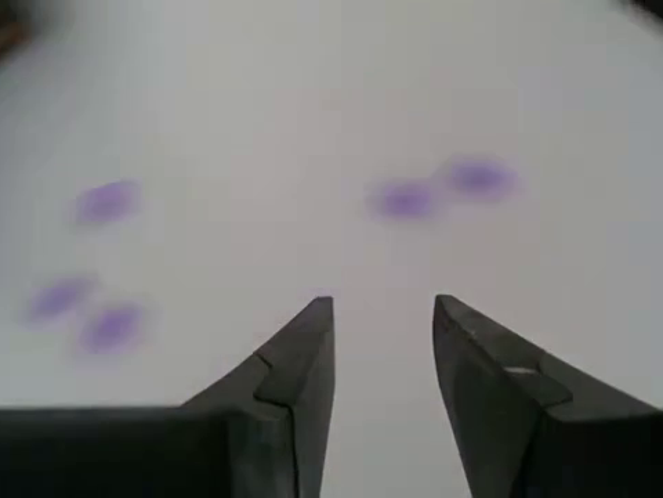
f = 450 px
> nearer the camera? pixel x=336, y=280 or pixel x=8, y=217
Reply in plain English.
The nearer one is pixel x=336, y=280.
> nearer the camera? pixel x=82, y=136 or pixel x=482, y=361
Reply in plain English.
The nearer one is pixel x=482, y=361.
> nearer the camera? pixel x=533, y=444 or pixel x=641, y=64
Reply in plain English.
The nearer one is pixel x=533, y=444.
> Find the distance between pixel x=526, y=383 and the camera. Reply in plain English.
Estimated at 6.4 cm.
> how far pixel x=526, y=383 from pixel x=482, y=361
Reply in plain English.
~1.2 cm
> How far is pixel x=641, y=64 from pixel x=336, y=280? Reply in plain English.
Just about 23.8 cm.
